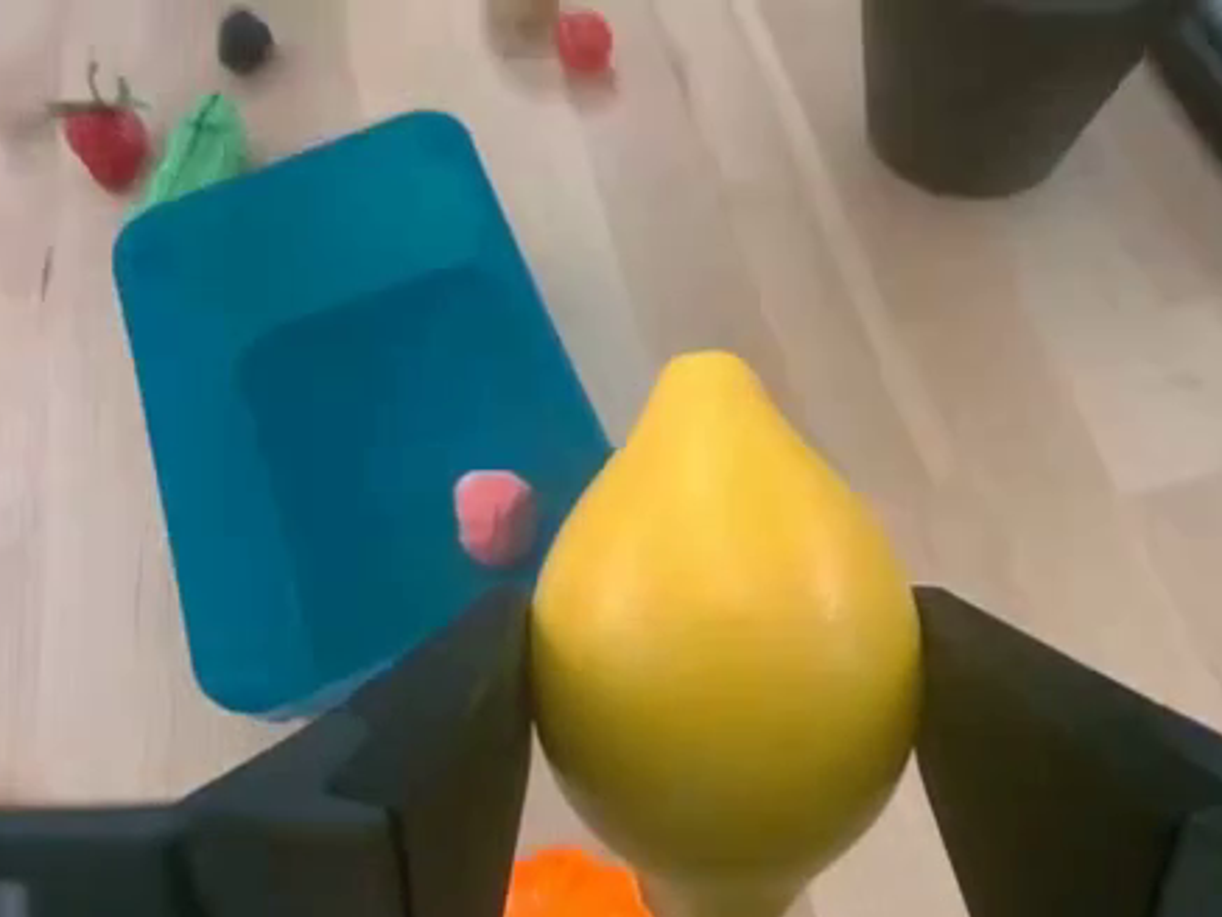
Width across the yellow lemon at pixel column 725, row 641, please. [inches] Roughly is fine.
2 inches
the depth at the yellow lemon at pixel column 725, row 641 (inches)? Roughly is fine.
3 inches
